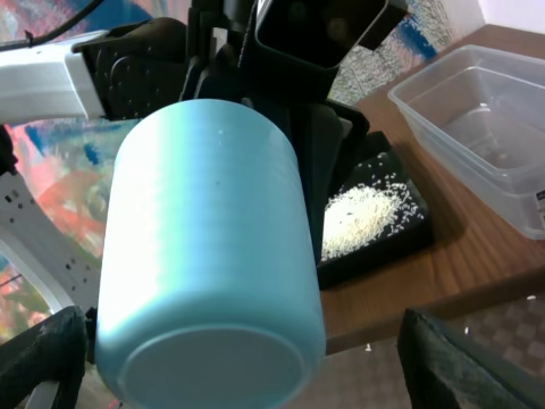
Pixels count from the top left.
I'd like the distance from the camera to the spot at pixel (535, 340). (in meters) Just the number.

0.312

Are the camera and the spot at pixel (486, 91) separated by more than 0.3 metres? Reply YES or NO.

YES

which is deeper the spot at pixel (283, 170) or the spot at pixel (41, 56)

spot at pixel (41, 56)

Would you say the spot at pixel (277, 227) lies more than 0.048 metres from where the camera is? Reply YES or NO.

YES

